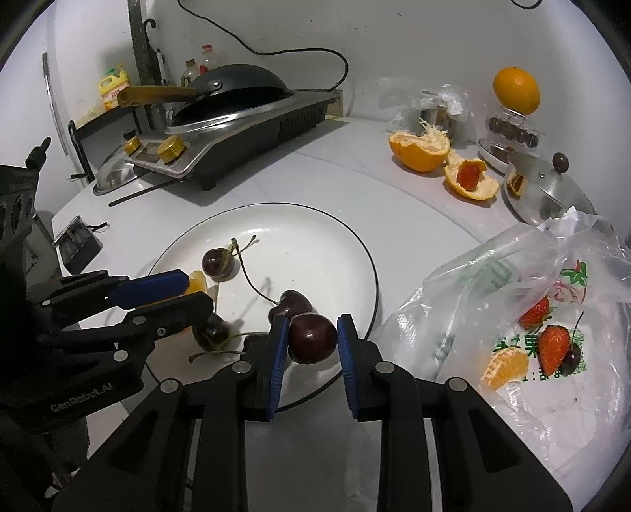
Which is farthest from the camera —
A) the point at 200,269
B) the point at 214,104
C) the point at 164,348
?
the point at 214,104

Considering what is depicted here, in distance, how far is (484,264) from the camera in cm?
12.0

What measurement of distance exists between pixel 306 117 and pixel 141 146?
33.8 cm

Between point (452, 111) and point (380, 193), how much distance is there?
0.26m

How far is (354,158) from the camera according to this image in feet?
1.19

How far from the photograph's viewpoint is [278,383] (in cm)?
7.8

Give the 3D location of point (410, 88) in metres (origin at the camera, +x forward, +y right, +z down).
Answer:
(0.432, 0.231, -0.398)

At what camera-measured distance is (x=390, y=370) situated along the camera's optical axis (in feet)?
0.24

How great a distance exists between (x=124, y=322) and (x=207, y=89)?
476mm

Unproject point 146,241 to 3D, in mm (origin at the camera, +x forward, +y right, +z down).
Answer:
(260, -214, -21)

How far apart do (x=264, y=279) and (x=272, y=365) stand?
120 mm

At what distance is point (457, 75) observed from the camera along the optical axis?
34.8 centimetres

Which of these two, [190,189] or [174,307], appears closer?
[174,307]

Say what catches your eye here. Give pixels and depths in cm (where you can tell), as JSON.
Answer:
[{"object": "dark cherry", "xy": [311, 336], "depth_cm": 11.2}, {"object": "clear plastic bag", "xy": [532, 315]}, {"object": "metal lid", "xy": [540, 189]}, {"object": "white plate", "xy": [315, 236], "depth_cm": 20.7}]

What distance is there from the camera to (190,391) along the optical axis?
0.07 metres

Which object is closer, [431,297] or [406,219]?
[431,297]

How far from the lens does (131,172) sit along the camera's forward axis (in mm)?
459

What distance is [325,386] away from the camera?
4.40 inches
